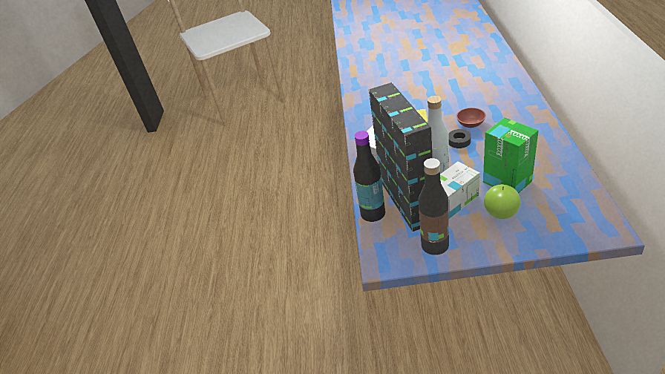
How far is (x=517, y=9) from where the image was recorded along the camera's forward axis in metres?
2.008

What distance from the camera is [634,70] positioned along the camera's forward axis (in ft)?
4.090

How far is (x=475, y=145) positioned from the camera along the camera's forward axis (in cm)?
137.4

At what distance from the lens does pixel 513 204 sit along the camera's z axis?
111.9 centimetres

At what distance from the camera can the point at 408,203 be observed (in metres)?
1.131

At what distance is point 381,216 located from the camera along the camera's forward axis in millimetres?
1218

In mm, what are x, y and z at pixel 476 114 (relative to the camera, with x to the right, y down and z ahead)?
(404, -203, 1452)

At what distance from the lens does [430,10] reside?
204.4 cm

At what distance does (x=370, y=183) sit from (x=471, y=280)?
100.5 centimetres

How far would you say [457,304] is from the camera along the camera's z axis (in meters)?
1.899

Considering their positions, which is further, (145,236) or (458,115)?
(145,236)

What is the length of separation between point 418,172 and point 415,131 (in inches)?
4.05

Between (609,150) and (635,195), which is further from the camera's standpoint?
(609,150)

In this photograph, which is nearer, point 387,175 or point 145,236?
point 387,175

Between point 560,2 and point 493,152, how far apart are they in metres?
0.736

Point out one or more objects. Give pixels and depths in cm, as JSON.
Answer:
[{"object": "bottle", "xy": [433, 211], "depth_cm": 103.0}, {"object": "bowl", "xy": [470, 117], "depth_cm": 145.9}, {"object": "box", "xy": [400, 148], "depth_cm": 105.7}]

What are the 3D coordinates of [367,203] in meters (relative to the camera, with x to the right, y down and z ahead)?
(0.080, 0.038, 1.183)

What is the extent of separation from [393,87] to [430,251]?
1.207 ft
